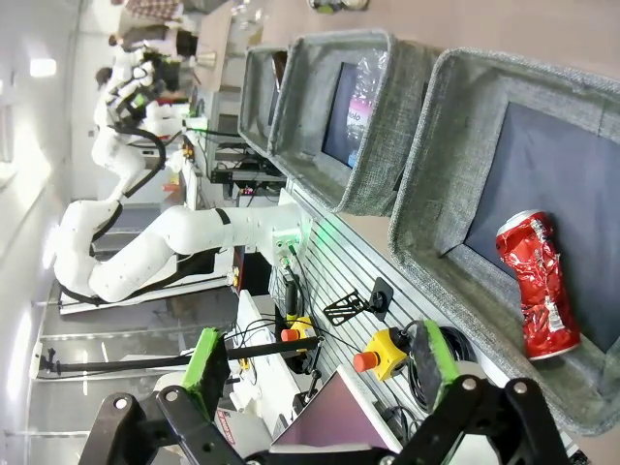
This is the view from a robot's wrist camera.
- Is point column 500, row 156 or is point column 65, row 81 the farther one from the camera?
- Point column 65, row 81.
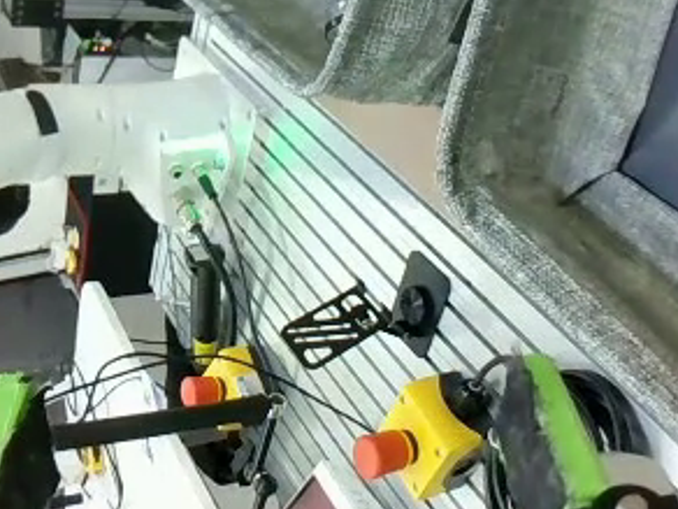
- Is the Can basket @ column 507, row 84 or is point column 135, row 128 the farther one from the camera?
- Point column 135, row 128.
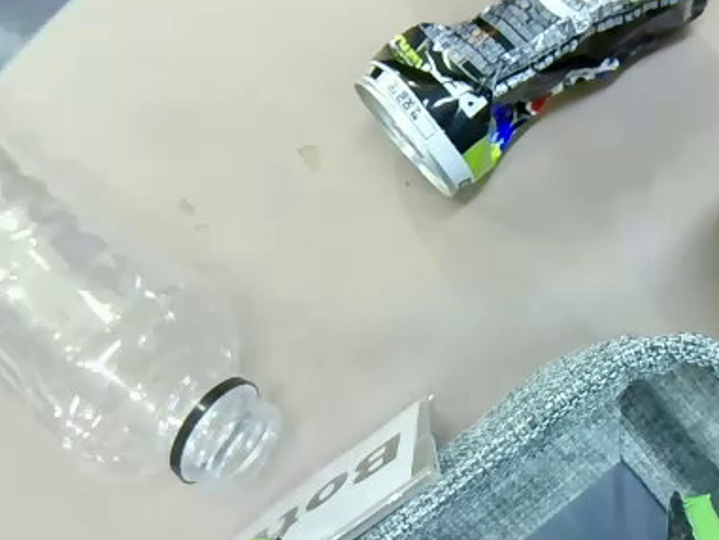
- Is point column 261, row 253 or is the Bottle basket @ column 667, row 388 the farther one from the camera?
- Point column 261, row 253.
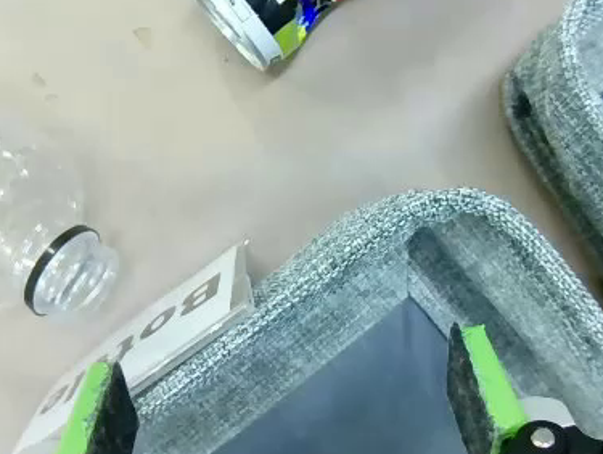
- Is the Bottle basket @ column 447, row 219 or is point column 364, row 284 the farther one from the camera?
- Point column 364, row 284.
